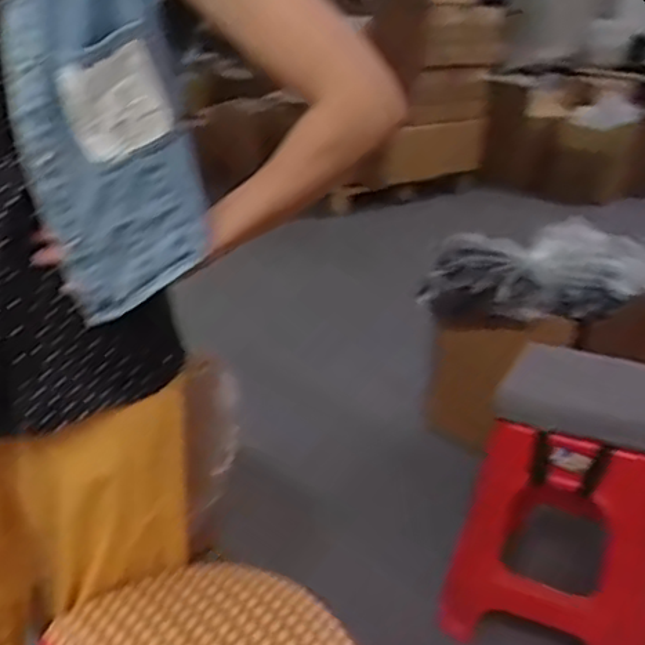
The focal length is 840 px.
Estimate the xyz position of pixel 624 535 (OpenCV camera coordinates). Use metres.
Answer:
(0.535, 0.376, 1.486)

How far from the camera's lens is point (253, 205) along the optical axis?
1.048m

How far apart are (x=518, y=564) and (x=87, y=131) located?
3.646 ft

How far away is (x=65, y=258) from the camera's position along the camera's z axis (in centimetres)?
79.4

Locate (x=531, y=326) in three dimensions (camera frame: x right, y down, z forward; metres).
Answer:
(0.548, 0.011, 2.209)

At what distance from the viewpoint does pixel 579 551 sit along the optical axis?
149.9cm

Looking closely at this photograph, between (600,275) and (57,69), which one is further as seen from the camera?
(600,275)

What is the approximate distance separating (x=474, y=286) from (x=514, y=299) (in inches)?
4.28

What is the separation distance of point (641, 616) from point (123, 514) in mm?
1060

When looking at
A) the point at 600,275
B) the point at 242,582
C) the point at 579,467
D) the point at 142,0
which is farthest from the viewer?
the point at 600,275

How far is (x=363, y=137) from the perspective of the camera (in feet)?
2.736

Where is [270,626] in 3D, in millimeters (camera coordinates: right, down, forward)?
(-57, 328, 901)

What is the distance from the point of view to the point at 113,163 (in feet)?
2.461

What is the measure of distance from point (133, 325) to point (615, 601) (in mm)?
1086

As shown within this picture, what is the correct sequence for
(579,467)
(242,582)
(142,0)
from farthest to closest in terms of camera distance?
(579,467) → (242,582) → (142,0)

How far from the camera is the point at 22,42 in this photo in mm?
722

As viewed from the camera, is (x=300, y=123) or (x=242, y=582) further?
(x=242, y=582)

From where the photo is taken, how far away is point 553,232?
2.123m

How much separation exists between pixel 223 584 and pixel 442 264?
4.133 feet

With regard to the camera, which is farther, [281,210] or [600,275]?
[600,275]

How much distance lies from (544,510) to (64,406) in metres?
0.975

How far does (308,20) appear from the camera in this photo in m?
0.760

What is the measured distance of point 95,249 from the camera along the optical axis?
2.636ft
